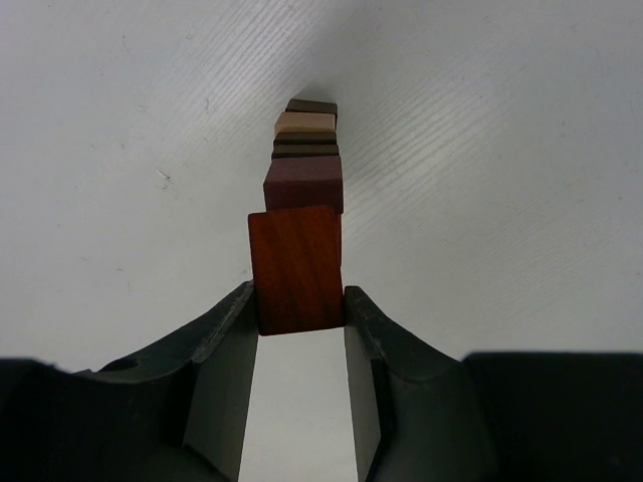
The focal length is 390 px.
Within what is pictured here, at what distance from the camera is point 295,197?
14.7cm

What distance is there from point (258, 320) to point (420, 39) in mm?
185

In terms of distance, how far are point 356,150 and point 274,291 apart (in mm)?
149

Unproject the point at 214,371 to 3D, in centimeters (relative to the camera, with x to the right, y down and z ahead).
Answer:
(-2.2, 2.6, 8.4)

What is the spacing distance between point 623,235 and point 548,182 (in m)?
0.08

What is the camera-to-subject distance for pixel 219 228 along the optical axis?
0.29m

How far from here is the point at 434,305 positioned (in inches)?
12.69

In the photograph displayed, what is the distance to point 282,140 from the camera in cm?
18.3

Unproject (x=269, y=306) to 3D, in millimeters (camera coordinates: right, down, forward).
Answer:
(-17, 21, 140)

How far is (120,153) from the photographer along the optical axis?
26.4 centimetres

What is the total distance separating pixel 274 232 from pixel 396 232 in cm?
16.8

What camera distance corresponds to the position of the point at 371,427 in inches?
3.03

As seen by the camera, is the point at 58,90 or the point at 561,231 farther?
the point at 561,231

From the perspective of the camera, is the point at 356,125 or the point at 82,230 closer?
the point at 356,125

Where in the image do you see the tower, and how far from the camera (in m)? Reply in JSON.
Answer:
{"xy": [305, 151], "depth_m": 0.172}

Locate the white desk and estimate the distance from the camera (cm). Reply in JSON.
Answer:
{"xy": [522, 141], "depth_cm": 25.1}

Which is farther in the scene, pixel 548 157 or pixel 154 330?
pixel 154 330

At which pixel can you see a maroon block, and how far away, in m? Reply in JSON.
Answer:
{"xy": [303, 186], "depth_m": 0.145}

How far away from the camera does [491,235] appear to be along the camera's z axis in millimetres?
287

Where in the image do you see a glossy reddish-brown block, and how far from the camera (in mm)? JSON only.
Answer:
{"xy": [296, 270], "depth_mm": 139}

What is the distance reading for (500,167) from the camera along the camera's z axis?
260mm
